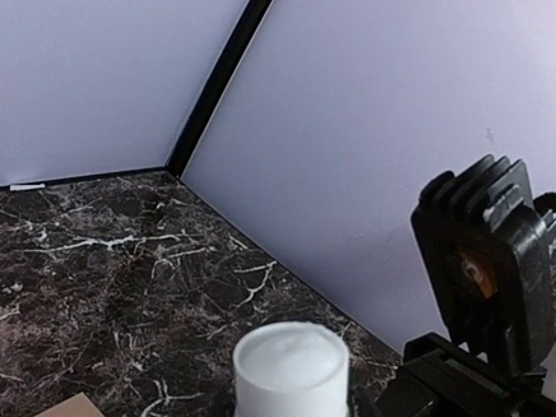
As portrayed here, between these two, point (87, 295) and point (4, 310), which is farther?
point (87, 295)

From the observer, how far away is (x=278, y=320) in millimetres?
647

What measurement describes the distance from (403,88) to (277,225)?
1.185 feet

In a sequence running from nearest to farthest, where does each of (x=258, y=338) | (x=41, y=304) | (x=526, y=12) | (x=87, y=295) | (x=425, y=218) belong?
(x=258, y=338) → (x=425, y=218) → (x=41, y=304) → (x=87, y=295) → (x=526, y=12)

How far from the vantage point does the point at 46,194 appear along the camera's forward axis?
1.969 ft

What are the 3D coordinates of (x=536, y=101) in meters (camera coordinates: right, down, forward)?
(0.427, -0.170, 0.620)

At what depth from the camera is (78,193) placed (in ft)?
2.131

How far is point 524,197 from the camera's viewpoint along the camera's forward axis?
89 millimetres

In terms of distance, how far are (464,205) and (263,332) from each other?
5.2cm

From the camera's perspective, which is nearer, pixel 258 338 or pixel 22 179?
pixel 258 338

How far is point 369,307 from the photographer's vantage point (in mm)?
815

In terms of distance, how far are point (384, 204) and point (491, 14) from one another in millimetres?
387

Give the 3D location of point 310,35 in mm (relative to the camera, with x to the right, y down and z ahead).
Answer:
(62, -327, 783)

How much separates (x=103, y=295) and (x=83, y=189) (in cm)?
23.5

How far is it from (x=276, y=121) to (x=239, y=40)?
0.184 metres

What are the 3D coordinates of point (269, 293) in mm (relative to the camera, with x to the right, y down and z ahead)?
(-13, 137, 697)

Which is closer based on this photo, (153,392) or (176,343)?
(153,392)

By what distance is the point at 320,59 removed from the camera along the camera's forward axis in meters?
0.783

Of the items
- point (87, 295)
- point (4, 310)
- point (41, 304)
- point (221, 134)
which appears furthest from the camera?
point (221, 134)

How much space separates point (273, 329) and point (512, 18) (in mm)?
742

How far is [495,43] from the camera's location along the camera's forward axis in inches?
24.98

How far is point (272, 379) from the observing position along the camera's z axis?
2.75 inches

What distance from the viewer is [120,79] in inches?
26.13
